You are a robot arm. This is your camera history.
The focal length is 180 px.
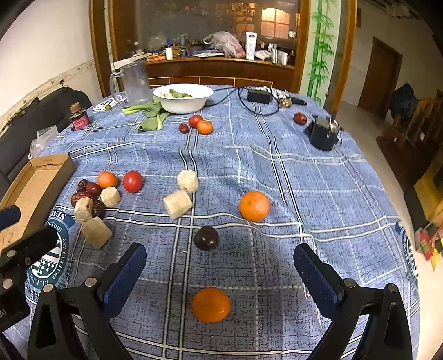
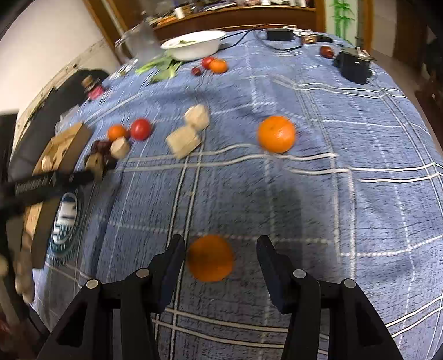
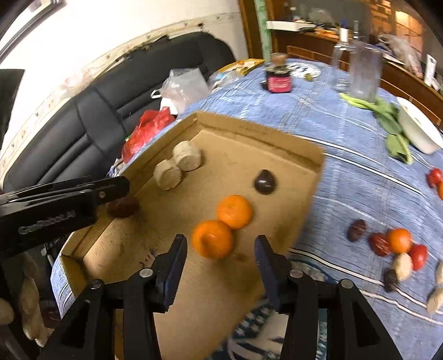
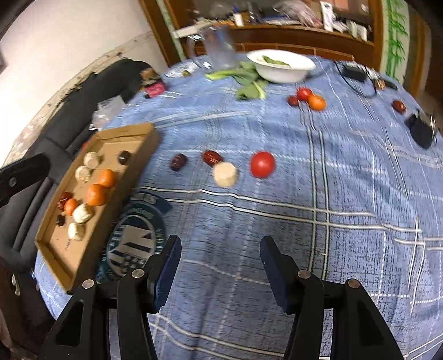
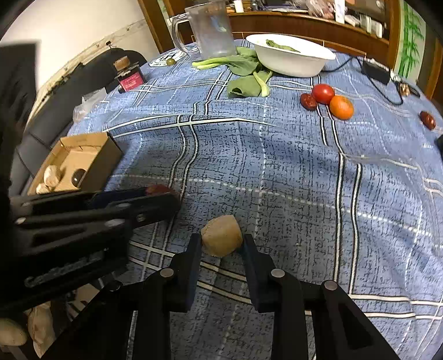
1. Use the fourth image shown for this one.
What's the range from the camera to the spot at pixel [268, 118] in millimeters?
Depth: 232 millimetres.
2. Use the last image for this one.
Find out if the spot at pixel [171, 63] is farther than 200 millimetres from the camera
Yes
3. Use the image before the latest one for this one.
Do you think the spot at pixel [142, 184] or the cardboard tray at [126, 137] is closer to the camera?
The spot at pixel [142, 184] is in front.
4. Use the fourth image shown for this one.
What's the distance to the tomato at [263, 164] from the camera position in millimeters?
Estimated at 197 millimetres.
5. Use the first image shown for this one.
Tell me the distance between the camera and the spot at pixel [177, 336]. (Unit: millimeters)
That's 113 millimetres.
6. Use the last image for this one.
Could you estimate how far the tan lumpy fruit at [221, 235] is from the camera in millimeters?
That's 111 millimetres.
